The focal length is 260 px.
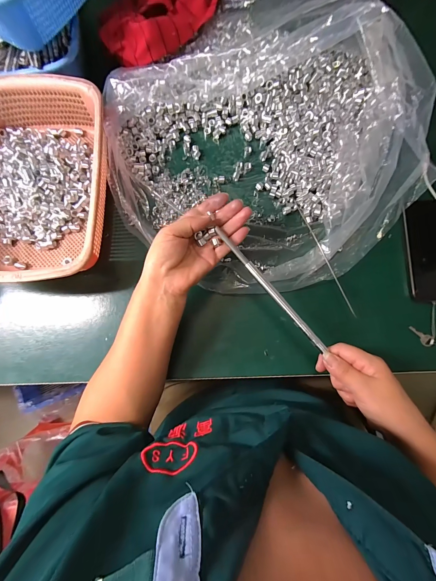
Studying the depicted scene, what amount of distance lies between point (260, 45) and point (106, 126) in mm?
269

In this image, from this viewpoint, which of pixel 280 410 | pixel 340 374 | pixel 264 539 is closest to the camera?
pixel 264 539

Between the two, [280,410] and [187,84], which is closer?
[280,410]

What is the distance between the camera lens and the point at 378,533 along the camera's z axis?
0.152 metres

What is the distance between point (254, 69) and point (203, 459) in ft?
1.723

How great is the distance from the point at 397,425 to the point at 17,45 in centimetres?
68.1

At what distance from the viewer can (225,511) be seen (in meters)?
0.158

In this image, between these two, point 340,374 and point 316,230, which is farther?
point 316,230

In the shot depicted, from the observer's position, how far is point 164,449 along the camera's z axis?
0.228 metres

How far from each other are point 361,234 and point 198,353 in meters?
0.305

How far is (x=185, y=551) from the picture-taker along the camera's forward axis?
13.7 cm

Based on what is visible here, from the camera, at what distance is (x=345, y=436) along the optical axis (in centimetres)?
23.5

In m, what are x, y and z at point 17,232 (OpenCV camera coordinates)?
(-0.303, -0.088, 0.390)

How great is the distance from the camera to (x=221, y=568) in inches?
5.28

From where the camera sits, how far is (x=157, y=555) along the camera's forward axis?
0.131m

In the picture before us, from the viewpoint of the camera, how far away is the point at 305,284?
0.391m

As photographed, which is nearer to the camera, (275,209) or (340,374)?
(340,374)

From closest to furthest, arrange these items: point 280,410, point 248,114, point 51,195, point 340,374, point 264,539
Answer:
1. point 264,539
2. point 280,410
3. point 340,374
4. point 51,195
5. point 248,114

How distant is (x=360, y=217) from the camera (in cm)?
39.1

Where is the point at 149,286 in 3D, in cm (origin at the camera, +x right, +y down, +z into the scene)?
(-8.0, -0.5, 30.5)

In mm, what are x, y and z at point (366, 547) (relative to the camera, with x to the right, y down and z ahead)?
(88, 153, 153)

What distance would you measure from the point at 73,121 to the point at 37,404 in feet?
3.250

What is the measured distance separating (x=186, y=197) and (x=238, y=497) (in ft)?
1.251
